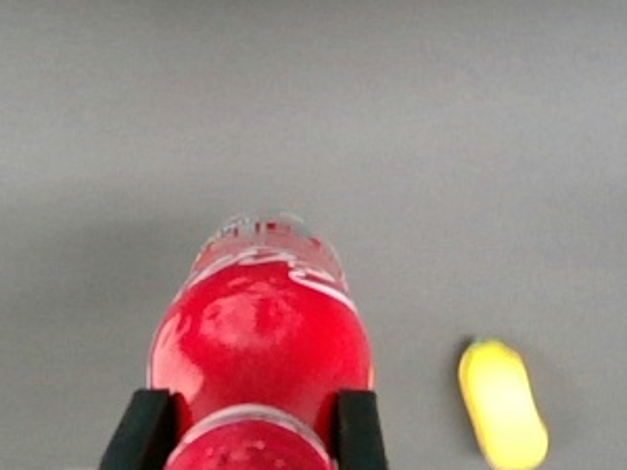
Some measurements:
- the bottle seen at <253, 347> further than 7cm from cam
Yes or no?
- yes
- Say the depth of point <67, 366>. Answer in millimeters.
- 549mm
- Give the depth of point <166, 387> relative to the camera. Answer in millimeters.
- 157mm
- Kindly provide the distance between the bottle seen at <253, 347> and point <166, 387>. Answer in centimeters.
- 1.9cm
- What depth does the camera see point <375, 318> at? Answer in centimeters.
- 54.7cm
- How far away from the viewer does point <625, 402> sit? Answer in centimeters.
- 56.7cm
